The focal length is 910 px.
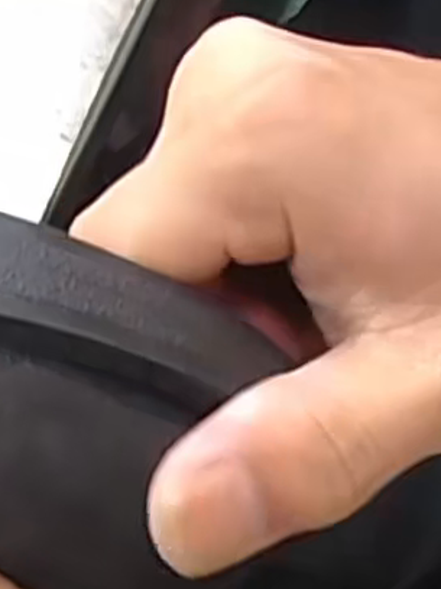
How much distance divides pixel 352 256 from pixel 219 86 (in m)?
0.04

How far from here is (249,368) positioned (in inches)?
6.56

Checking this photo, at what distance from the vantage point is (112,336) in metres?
0.15

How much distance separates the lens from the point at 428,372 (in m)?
0.17

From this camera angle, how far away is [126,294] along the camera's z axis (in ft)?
0.53

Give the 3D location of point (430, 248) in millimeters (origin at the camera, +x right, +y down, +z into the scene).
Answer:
(36, -9, 165)

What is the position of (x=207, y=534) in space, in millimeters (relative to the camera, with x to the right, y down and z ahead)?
(-3, 36, 148)

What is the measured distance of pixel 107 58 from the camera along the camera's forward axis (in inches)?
11.85

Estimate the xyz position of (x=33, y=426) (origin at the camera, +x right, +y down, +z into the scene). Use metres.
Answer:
(-0.030, 0.021, 0.151)

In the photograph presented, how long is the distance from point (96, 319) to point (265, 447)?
3.4 centimetres

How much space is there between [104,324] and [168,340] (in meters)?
0.01

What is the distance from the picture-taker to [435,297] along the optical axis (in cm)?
16.8

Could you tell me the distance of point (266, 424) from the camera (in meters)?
0.15

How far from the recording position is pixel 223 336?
0.550 feet

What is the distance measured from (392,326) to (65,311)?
5.9 centimetres

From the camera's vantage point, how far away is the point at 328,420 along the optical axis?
155 mm
